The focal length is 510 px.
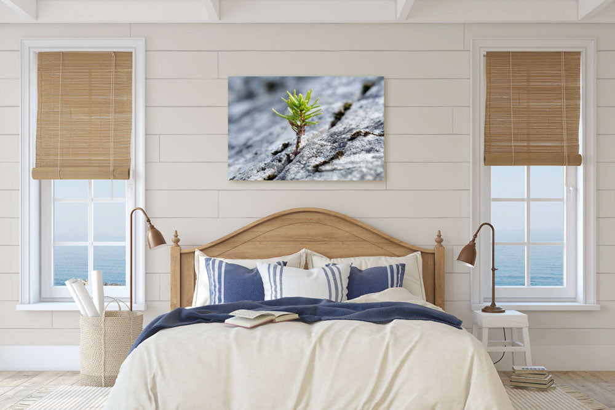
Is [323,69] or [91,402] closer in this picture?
[91,402]

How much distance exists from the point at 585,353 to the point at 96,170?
3801 millimetres

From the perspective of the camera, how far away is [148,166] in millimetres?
3729

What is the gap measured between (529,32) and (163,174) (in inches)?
114

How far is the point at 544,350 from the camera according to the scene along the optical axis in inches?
146

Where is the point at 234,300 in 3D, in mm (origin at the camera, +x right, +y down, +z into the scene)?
(-456, 597, 3176)

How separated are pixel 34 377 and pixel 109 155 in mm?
1636

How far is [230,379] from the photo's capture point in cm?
217

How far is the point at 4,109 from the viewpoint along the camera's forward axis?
3717 mm

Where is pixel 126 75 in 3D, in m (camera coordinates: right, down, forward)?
(-1.34, -0.95, 3.74)

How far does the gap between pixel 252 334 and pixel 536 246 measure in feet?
8.29

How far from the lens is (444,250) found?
3643mm

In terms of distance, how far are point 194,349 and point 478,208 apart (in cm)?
238

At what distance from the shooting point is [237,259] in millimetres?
3646

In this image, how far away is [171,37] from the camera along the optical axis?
374 cm

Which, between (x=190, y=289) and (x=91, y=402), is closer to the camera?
(x=91, y=402)

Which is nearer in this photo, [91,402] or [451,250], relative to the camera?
[91,402]

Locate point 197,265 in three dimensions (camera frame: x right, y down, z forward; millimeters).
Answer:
(-775, 425, 3582)

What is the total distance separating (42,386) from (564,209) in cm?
389

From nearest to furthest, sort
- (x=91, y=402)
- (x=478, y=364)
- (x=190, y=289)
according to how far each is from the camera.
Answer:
(x=478, y=364), (x=91, y=402), (x=190, y=289)

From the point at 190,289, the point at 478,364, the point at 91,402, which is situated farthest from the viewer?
the point at 190,289

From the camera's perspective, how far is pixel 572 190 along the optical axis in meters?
3.79

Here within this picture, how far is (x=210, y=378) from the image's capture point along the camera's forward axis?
7.08 ft
